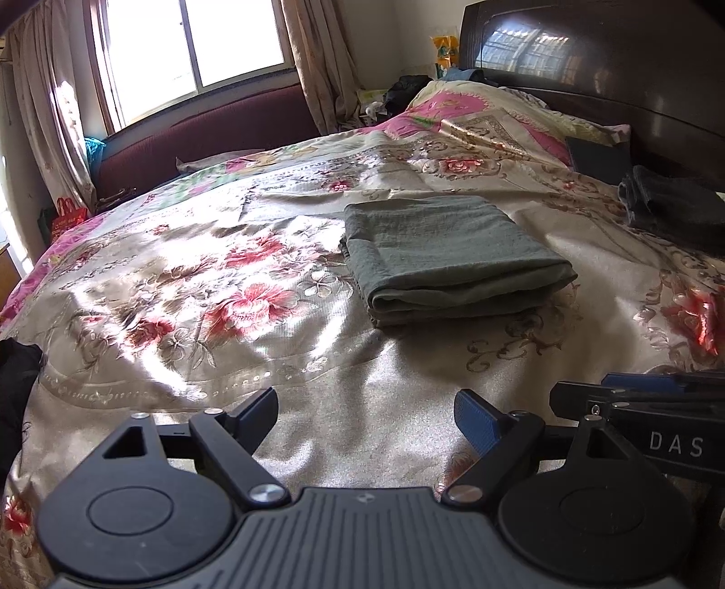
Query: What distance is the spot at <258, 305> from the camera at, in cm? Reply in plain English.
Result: Around 35.4 centimetres.
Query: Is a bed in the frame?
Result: yes
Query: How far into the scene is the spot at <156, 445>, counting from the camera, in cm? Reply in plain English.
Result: Somewhere near 7.2 centimetres.
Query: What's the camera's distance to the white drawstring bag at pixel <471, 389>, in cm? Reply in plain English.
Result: I don't see the white drawstring bag anywhere in the frame.
